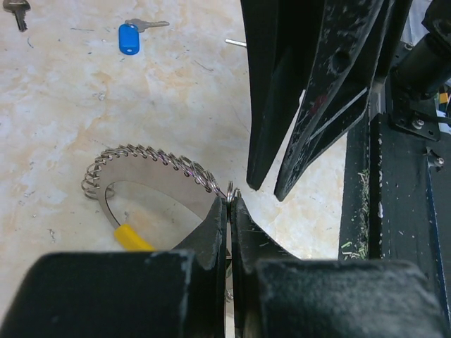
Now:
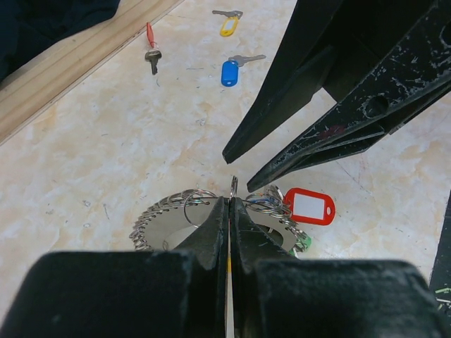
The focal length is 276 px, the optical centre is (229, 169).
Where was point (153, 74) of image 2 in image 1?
[22, 30]
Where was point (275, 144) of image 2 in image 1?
[190, 121]
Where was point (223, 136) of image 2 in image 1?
[129, 113]
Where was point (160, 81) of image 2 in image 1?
[33, 41]
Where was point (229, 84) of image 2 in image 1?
[129, 51]
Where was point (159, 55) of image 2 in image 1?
[26, 6]
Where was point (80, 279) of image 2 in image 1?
on the gripper
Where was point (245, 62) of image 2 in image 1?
[146, 27]
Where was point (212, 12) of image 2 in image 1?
out of view
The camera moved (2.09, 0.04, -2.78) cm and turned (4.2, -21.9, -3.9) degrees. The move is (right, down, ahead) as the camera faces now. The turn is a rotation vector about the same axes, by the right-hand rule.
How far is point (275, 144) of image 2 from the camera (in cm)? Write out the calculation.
Match in image 1: (190, 121)
Lens distortion: small
With the camera's turn undone = (190, 121) rotated by (-4.2, 21.9, 3.9) degrees = (300, 142)
Shift in x = 300 - 275 = 25 px
Pixels from centre = 300 - 229 = 71 px
Depth = (focal length · move right - pixels from centre · move ahead) / shift = (276 · 2.09 - 71 · (-2.78)) / 25 = (576.84 - (-197.38)) / 25 = 774.22 / 25 = 31.0 cm
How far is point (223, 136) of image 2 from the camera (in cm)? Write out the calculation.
Match in image 1: (129, 113)
Lens distortion: small
With the camera's turn undone = (129, 113) rotated by (-4.2, 21.9, 3.9) degrees = (242, 134)
Shift in x = 242 - 223 = 19 px
Pixels from centre = 242 - 229 = 13 px
Depth = (focal length · move right - pixels from centre · move ahead) / shift = (276 · 2.09 - 13 · (-2.78)) / 19 = (576.84 - (-36.14)) / 19 = 612.98 / 19 = 32.3 cm
